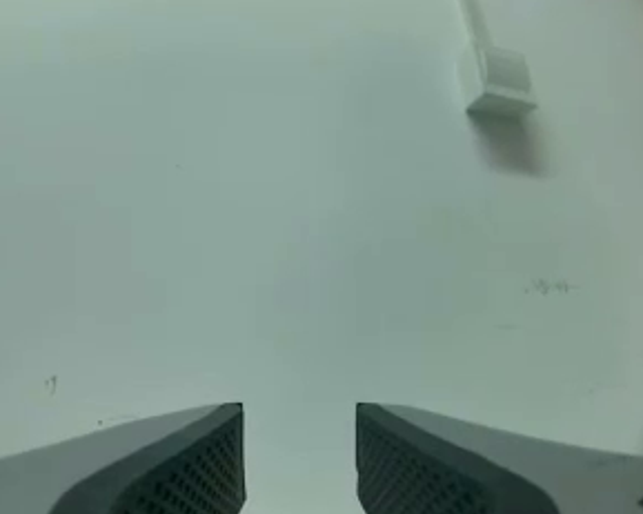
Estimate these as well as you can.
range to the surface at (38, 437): 0.265 metres
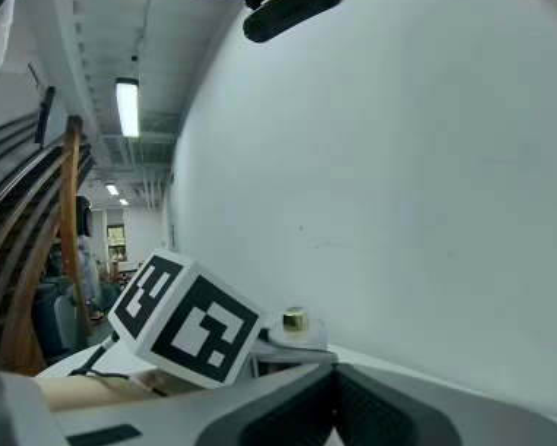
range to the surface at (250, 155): 0.736 metres
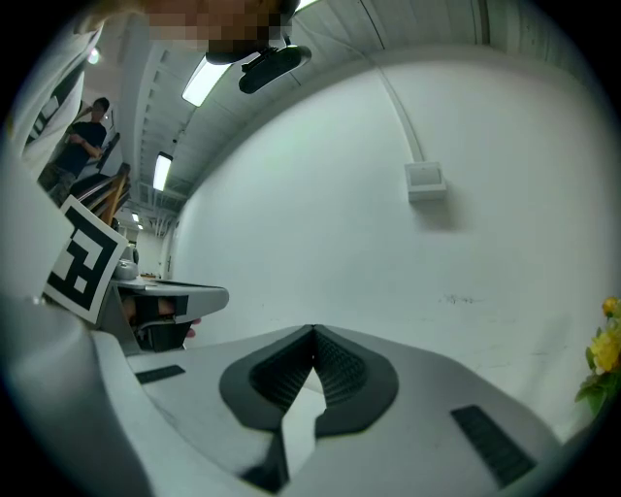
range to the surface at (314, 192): 0.478 metres
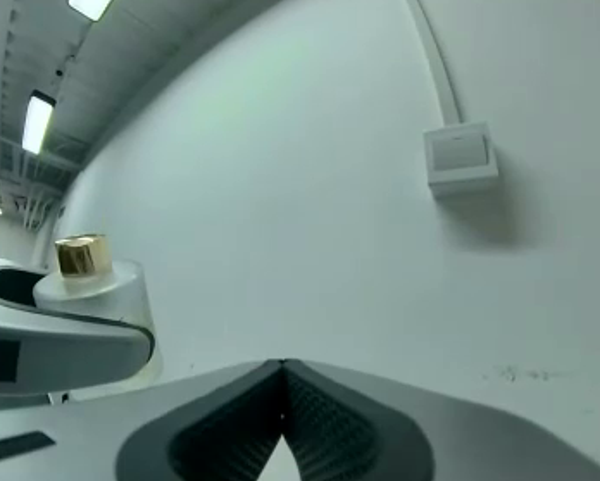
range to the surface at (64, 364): 0.076 metres
